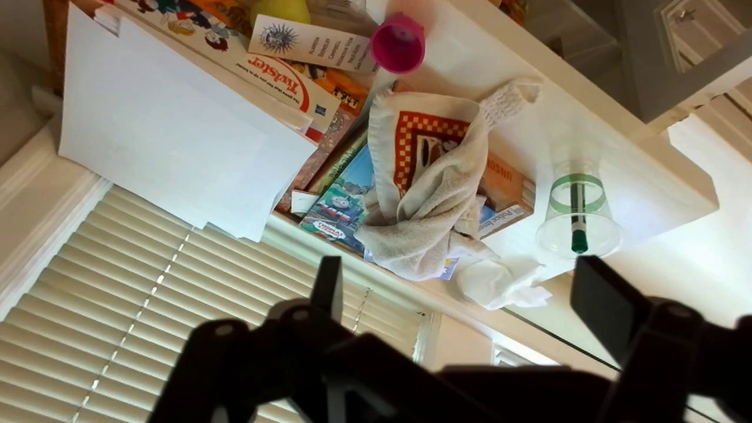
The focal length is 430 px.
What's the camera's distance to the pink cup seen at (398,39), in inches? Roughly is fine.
around 18 in
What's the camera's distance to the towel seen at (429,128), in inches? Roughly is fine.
around 20 in
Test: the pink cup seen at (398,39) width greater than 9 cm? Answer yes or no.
no
